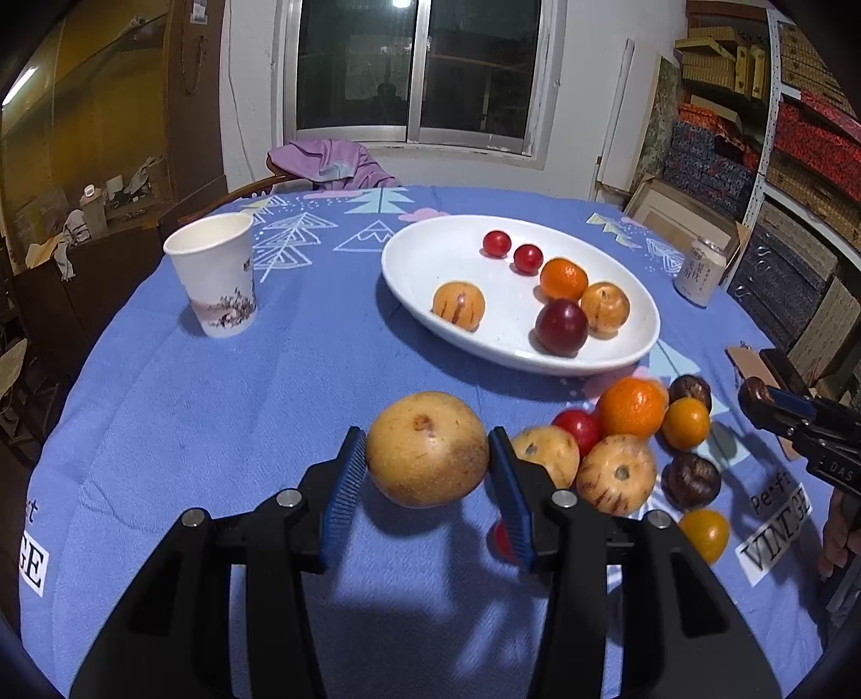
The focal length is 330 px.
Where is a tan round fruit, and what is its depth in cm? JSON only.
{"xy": [429, 452], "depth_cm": 10.5}
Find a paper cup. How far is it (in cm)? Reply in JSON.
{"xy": [210, 251], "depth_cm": 17.7}
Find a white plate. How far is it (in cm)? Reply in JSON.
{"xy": [431, 253], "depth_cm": 32.3}
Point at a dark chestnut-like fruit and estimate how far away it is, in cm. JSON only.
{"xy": [692, 479], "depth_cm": 14.1}
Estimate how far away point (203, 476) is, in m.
0.14
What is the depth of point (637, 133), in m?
1.06
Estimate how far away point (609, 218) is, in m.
0.55
